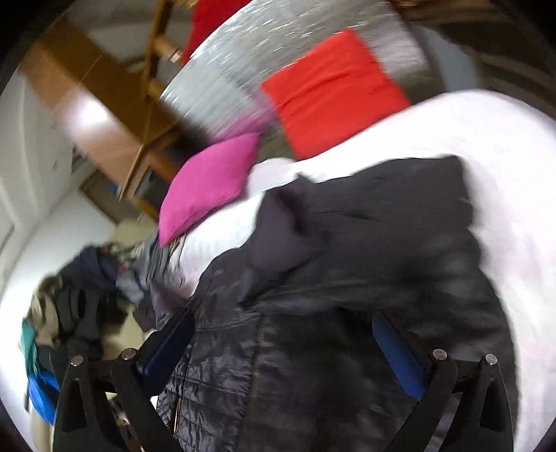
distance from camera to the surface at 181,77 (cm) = 59
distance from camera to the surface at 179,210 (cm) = 54
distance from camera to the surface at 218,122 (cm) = 77
